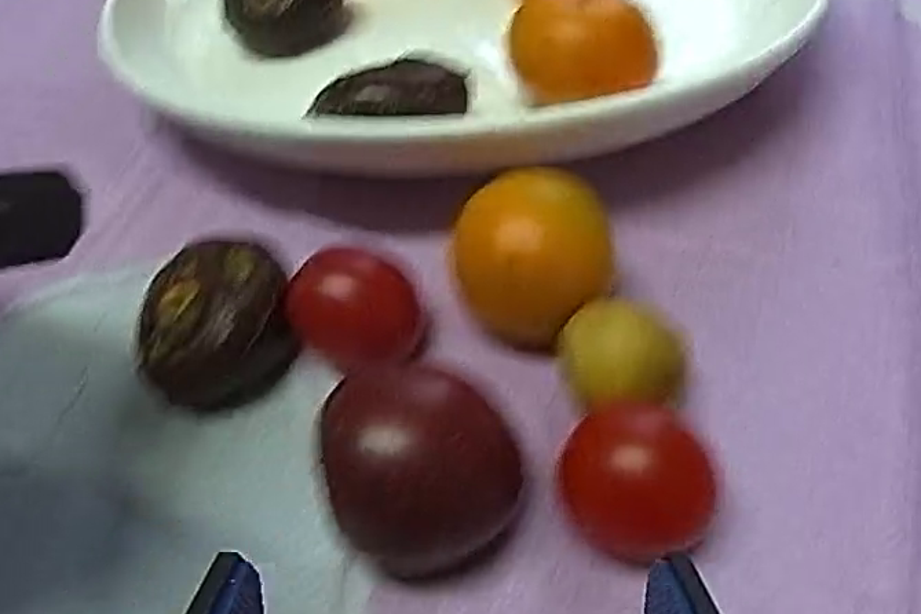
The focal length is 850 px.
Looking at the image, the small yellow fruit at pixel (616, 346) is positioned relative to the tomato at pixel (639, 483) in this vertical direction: up.
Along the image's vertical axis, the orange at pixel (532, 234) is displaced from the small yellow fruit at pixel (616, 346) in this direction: up.
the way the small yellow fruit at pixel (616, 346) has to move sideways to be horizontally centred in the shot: left.
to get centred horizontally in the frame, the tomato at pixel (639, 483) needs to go left.
